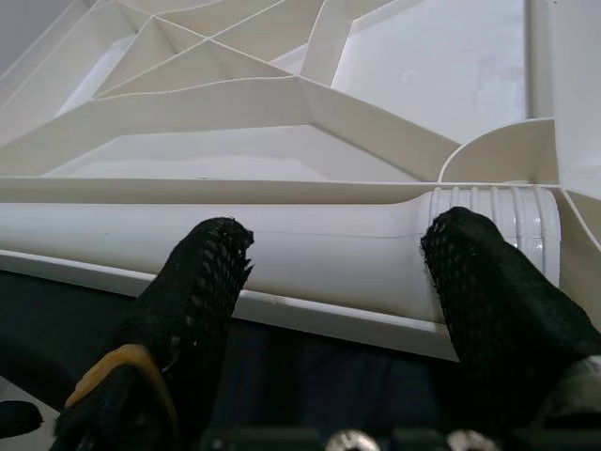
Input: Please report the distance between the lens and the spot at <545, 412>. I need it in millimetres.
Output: About 57 mm.
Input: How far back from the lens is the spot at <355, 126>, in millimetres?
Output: The camera is 209 mm from the spot at <355, 126>.
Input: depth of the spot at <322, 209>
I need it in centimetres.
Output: About 14.0 cm from the camera.
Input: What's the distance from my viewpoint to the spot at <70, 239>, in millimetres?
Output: It's 189 mm away.
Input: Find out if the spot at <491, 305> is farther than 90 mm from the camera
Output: No.
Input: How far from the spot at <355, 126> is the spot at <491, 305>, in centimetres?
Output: It's about 15.6 cm.
